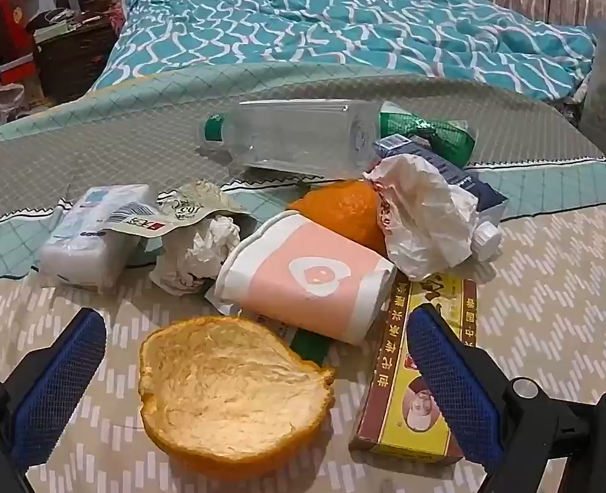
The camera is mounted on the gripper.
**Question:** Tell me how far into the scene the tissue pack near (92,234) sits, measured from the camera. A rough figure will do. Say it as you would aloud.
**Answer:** nine inches

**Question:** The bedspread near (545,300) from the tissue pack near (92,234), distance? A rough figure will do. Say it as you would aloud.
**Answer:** fourteen inches

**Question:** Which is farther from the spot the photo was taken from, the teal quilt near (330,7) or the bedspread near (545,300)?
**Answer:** the teal quilt

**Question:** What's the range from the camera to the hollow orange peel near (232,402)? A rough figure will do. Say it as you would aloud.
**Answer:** six inches

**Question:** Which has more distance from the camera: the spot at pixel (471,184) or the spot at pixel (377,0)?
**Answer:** the spot at pixel (377,0)

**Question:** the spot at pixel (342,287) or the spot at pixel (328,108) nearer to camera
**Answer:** the spot at pixel (342,287)

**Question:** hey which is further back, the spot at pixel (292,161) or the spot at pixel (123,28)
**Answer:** the spot at pixel (123,28)

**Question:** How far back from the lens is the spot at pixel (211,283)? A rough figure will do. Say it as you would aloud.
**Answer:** ten inches

